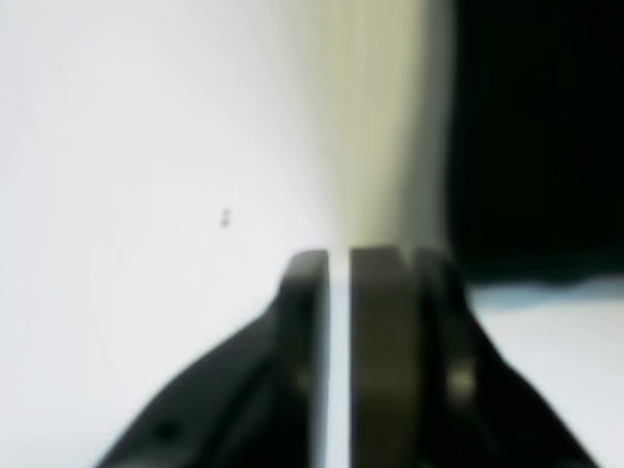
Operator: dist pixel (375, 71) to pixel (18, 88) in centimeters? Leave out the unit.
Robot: 7.6
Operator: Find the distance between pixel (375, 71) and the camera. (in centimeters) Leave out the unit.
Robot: 12.4
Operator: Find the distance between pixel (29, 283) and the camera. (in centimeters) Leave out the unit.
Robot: 16.6
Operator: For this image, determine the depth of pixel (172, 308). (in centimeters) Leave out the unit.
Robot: 14.7
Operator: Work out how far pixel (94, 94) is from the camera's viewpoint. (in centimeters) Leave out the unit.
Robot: 15.3
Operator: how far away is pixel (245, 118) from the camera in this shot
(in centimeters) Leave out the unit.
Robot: 13.6
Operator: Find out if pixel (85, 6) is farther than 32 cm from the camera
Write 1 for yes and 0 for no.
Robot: 0
